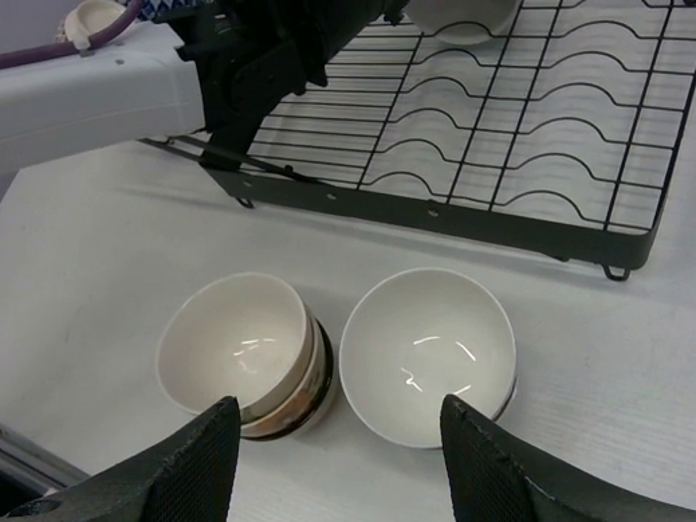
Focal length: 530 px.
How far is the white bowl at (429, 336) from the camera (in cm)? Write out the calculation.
Actual span ~ 11.5 cm
Edges: (347, 398), (504, 314)
Span in pixels = sqrt((504 - 347)**2 + (398 - 314)**2) = 178 px
Distance = focal length * actual span / span in pixels = 530 * 11.5 / 178 = 34.2 cm
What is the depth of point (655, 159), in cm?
41.5
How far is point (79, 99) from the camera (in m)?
0.303
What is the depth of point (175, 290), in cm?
56.0
